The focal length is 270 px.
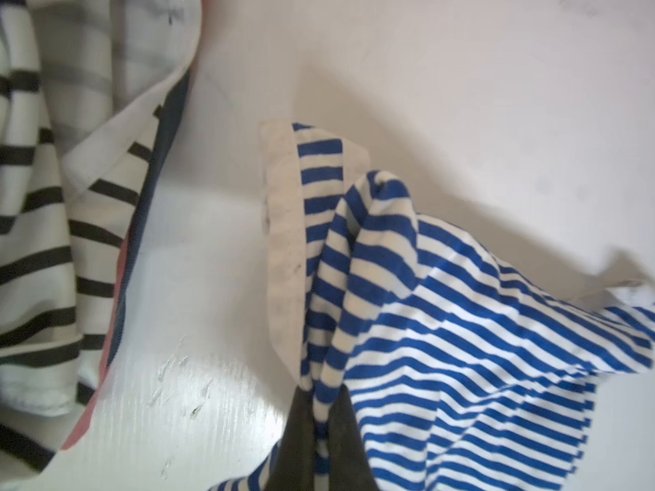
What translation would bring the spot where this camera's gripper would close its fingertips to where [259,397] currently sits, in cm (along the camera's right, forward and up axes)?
(-3.9, 6.9, -3.5)

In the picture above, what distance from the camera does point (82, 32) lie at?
0.09 metres

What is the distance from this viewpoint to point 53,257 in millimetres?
84

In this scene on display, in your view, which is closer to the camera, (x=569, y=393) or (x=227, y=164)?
(x=227, y=164)

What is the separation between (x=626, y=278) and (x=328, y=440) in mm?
221

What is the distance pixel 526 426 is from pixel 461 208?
0.416 feet

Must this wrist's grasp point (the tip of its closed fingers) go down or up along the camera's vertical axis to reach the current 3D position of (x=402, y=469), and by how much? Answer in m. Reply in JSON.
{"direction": "down", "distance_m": 0.059}

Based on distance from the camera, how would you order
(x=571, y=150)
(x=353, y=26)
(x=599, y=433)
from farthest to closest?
(x=599, y=433)
(x=571, y=150)
(x=353, y=26)

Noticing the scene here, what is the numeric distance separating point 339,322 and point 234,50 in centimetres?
12.9

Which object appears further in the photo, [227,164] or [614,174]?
[614,174]

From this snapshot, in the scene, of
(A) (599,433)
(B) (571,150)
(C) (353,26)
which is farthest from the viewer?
(A) (599,433)

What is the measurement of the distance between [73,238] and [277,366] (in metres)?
0.11

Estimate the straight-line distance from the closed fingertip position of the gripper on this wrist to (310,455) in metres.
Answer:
0.03

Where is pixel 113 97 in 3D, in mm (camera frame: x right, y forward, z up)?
(-80, 100, 52)

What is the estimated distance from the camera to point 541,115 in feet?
0.51

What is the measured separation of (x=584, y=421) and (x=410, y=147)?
0.612 ft

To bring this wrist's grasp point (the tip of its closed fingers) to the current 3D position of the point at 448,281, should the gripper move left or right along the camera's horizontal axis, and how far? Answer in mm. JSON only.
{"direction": "right", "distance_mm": 56}

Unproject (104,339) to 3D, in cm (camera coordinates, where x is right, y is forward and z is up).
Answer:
(-8.1, 9.8, -3.2)

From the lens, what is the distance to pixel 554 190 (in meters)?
0.16

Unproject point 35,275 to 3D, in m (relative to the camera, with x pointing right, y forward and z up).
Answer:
(-0.090, 0.082, -0.009)

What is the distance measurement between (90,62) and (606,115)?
25.1cm

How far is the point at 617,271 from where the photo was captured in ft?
0.58

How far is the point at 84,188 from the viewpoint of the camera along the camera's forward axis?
0.308 ft

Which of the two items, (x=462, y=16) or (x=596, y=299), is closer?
(x=462, y=16)

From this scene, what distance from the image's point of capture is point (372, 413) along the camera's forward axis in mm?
136

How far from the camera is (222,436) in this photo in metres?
0.17

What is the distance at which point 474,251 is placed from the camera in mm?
120
